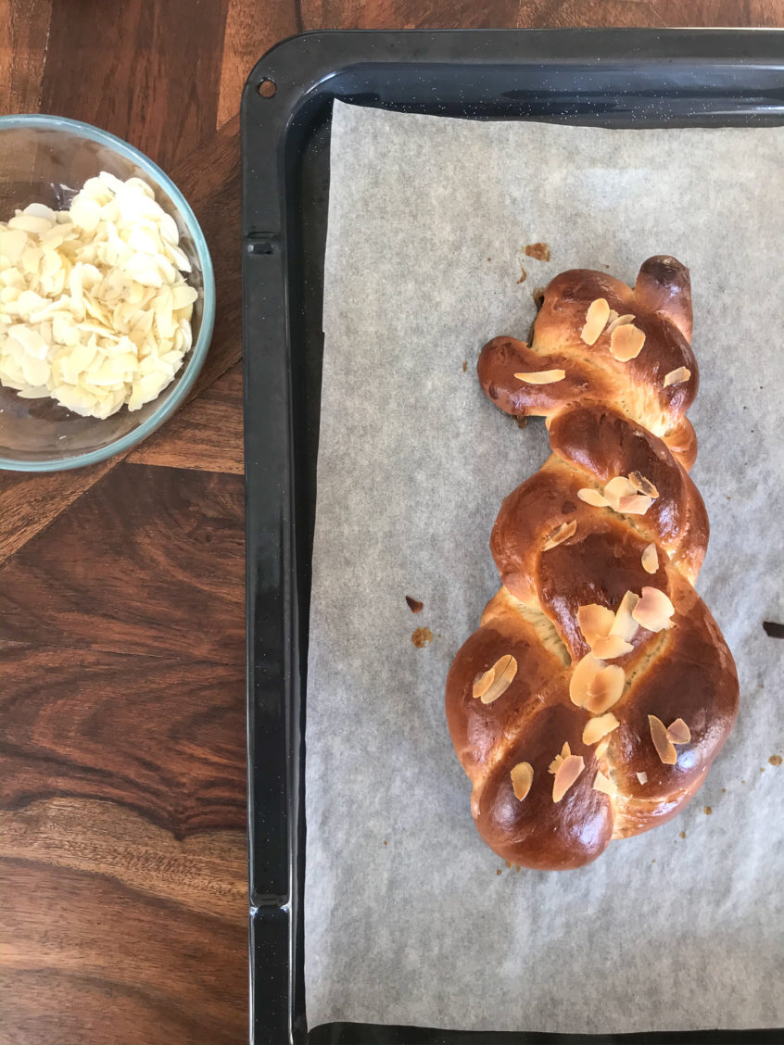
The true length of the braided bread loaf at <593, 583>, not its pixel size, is 0.245 meters.
